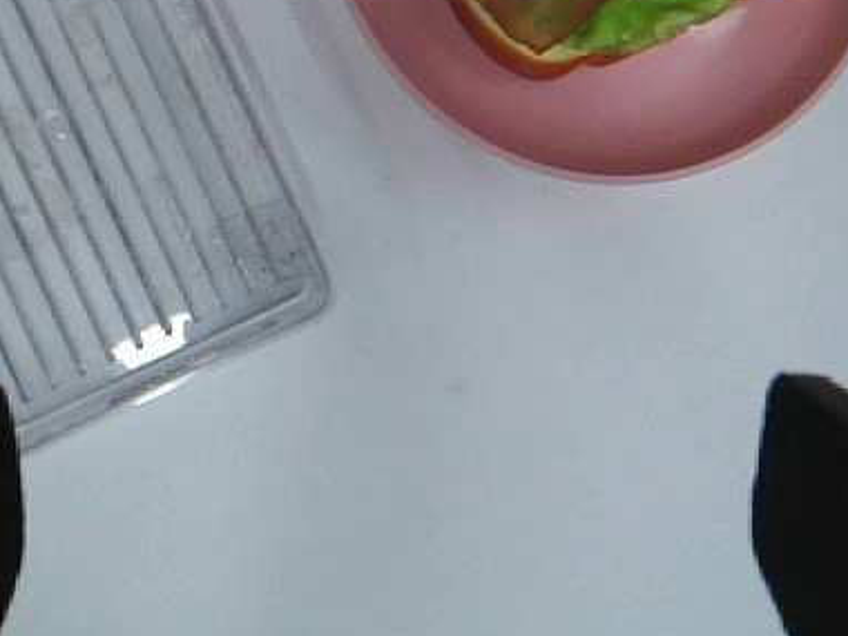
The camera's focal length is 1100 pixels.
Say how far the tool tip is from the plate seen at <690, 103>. approximately 32.0 centimetres
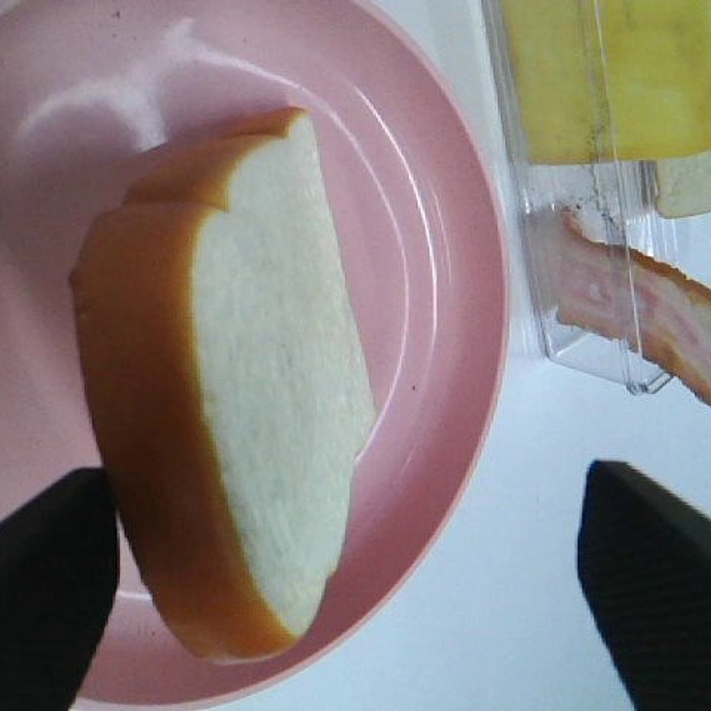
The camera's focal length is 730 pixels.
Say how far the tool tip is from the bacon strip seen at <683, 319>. approximately 19.1 centimetres
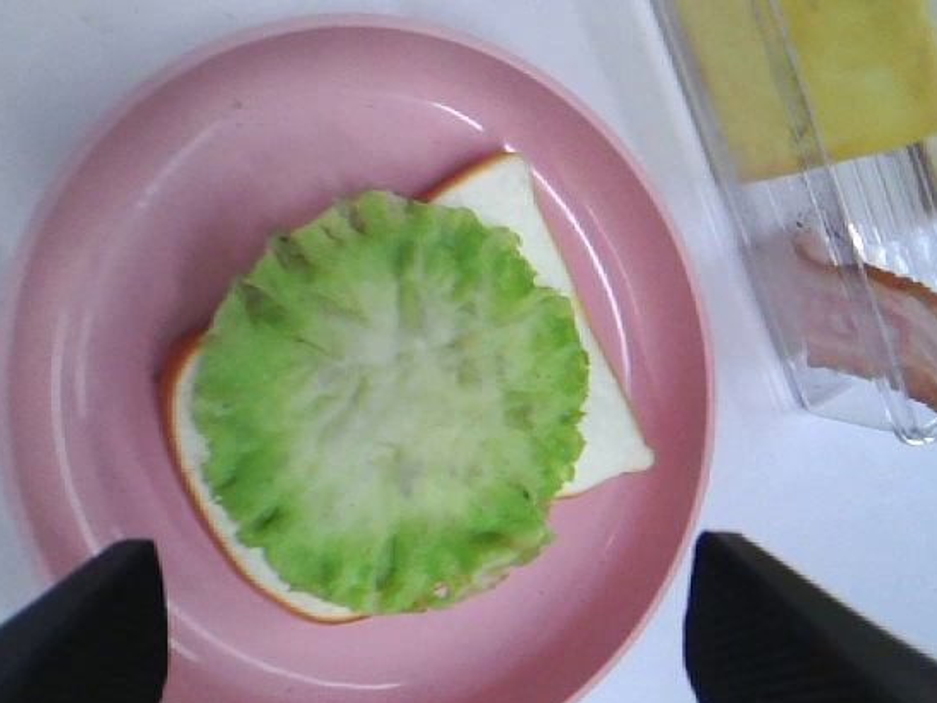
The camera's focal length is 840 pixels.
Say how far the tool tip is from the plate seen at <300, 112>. approximately 16.3 centimetres
